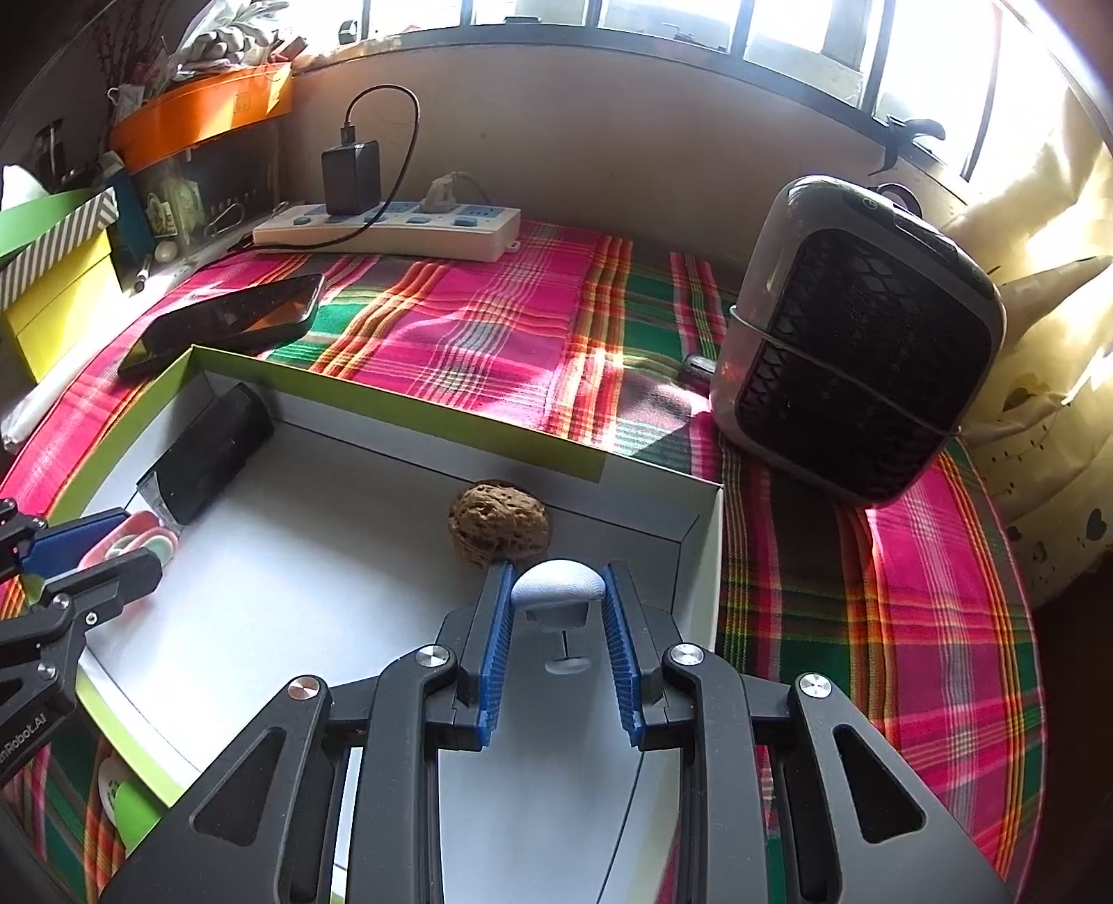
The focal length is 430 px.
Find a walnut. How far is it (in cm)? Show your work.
Position in the image: (496, 519)
Opposite edges: (449, 532), (546, 510)
Size in the image = sqrt((546 - 449)^2 + (532 - 510)^2) = 99 px
Real size ≈ 3.0 cm
Depth = focal length * real size / size in the image = 430 * 3.0 / 99 = 13.0 cm
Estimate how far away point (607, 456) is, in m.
0.129
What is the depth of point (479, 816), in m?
0.087
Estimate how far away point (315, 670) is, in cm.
10.6
